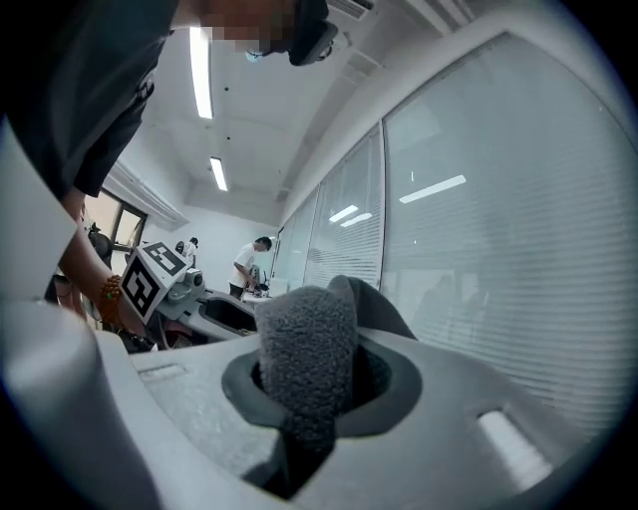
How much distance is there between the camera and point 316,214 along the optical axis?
1877mm

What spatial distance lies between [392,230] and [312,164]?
2.36 m

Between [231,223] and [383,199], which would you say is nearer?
[383,199]

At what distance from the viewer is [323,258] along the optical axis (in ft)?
4.73

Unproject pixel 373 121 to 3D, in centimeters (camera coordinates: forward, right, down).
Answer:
(110.3, 49.3, -123.4)

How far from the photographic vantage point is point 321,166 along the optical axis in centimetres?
207.9

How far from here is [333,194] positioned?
1.57 m

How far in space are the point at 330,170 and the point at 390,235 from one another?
1403 millimetres

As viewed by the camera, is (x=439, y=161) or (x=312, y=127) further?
(x=312, y=127)

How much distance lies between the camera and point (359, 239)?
3.324 ft

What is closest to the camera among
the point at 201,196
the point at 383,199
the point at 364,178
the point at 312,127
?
the point at 383,199

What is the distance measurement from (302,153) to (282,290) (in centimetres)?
263.4

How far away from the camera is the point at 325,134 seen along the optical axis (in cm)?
224.4

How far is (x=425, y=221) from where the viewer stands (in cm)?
58.2

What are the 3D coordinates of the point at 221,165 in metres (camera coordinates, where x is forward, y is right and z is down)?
(2.227, -1.799, -1.577)

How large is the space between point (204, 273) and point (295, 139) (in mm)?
3764

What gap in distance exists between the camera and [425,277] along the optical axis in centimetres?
53.6

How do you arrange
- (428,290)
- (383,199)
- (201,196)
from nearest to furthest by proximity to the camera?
(428,290) → (383,199) → (201,196)

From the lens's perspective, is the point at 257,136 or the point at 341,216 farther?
the point at 257,136

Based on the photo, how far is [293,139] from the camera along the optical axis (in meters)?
2.34

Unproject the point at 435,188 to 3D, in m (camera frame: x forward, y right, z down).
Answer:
(0.553, 0.515, -0.287)

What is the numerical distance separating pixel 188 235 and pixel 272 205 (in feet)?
8.12

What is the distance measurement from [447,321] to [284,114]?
298.8 centimetres
